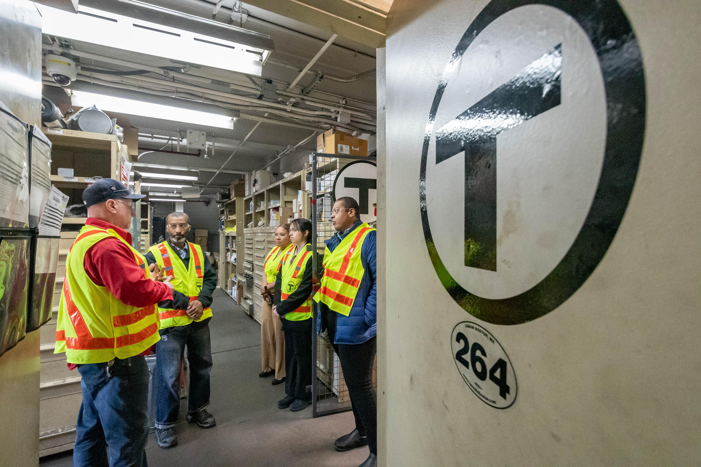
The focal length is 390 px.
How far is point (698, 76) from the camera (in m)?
0.663
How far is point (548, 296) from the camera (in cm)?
77.3
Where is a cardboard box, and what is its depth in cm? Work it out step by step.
Pixel: (340, 143)
Opposite edges: (316, 140), (367, 148)
Size in pixels = √((367 - 316)² + (148 - 140)²) = 52 px
Physical size ≈ 41.4 cm
Distance = focal length × physical size / size in pixels = 390 × 41.4 / 52 = 310.5 cm
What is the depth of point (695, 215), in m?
0.663
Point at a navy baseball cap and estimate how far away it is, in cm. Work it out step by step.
Pixel: (107, 192)
Opposite edges: (83, 193), (145, 194)
Size in pixels = √((145 - 83)² + (194 - 193)²) = 62 px
Physical size ≈ 28.0 cm
Distance = focal length × physical size / size in pixels = 390 × 28.0 / 62 = 176.1 cm
